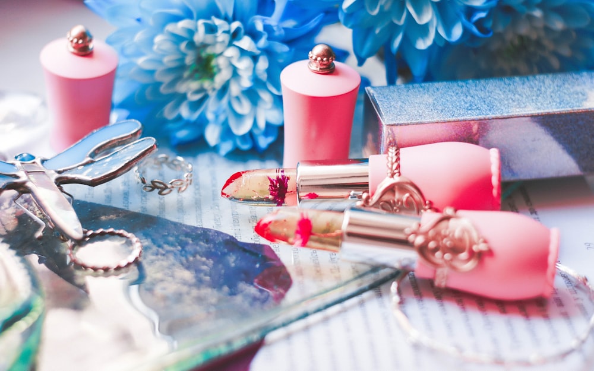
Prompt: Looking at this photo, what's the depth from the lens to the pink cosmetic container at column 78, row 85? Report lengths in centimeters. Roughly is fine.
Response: About 28 centimeters from the camera.

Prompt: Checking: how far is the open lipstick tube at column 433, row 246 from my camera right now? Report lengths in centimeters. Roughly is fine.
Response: Maybe 23 centimeters.

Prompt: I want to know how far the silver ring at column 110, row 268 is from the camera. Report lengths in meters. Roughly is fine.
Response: It's roughly 0.25 meters from the lens.

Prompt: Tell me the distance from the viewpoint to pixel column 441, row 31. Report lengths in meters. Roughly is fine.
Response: I'd say 0.28 meters.

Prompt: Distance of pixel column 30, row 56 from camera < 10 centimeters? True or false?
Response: False

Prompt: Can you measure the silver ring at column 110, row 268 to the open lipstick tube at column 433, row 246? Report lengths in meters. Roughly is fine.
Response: Looks like 0.09 meters.

